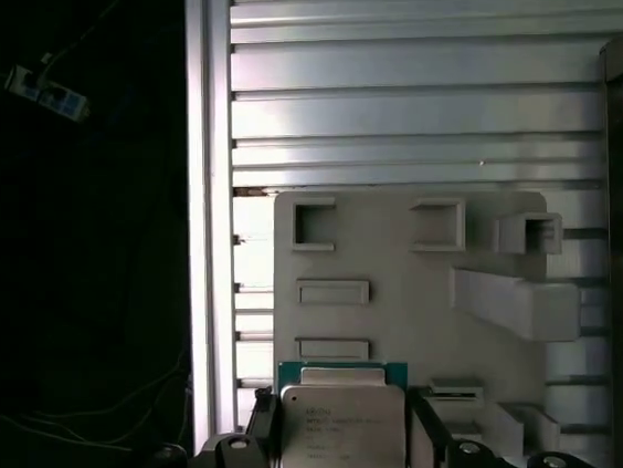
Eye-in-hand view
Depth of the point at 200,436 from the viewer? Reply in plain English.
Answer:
Seen from the camera, the point at 200,436 lies at a depth of 0.353m.
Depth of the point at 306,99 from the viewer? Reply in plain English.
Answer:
Seen from the camera, the point at 306,99 lies at a depth of 0.361m.
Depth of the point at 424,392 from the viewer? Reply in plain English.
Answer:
Seen from the camera, the point at 424,392 lies at a depth of 0.334m.
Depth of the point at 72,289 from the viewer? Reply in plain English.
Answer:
Seen from the camera, the point at 72,289 lies at a depth of 1.163m.
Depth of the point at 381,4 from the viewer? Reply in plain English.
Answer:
Seen from the camera, the point at 381,4 lies at a depth of 0.361m.
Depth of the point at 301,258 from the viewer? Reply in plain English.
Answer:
Seen from the camera, the point at 301,258 lies at a depth of 0.351m.
